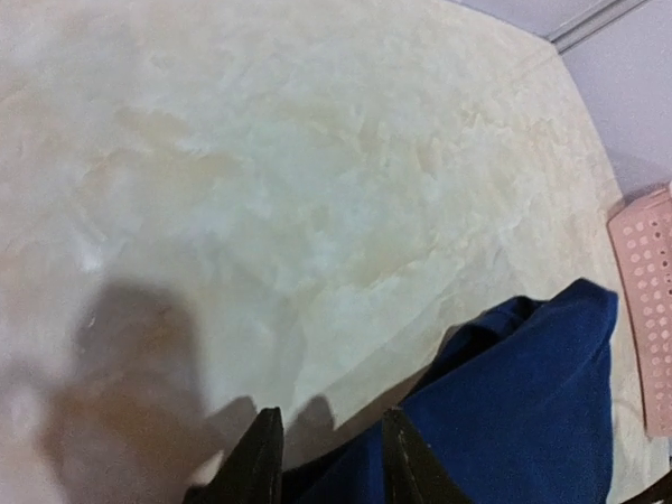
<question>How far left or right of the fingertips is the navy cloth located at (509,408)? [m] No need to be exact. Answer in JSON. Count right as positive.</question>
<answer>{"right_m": 0.07}</answer>
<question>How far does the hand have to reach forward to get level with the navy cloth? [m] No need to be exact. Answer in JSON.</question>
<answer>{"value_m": 0.03}</answer>
